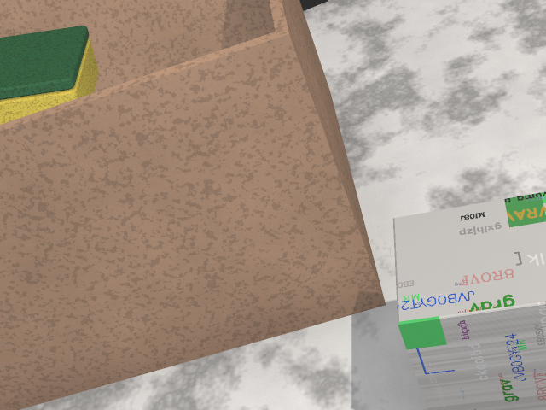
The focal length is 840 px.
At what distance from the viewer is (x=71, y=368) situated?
1.467 feet

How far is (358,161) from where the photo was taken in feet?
1.721

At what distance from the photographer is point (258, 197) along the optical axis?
38.1 centimetres

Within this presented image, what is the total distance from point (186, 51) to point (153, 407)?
234 mm

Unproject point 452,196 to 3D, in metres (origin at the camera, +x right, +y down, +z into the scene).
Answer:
(0.102, -0.005, 0.478)

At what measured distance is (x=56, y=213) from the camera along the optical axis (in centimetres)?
37.6

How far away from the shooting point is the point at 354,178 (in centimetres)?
51.5

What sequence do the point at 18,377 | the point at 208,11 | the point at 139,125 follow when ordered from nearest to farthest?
the point at 139,125 < the point at 18,377 < the point at 208,11

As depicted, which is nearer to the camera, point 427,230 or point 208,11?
point 427,230

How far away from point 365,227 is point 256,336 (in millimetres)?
91

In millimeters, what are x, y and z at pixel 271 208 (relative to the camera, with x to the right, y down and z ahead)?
(-1, 2, 386)

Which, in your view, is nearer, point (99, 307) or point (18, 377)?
point (99, 307)

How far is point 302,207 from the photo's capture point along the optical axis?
0.387m

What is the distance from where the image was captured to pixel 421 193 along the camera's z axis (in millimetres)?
487

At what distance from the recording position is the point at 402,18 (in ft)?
2.047

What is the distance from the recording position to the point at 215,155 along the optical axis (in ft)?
1.190

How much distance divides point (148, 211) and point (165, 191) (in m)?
0.014

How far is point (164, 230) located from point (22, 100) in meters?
0.102

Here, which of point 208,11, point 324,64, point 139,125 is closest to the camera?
point 139,125

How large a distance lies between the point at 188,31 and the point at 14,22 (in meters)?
0.108

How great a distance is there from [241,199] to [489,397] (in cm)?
13.7

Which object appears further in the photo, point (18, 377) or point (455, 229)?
point (18, 377)

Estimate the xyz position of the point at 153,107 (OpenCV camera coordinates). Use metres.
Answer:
(-0.049, -0.040, 0.344)
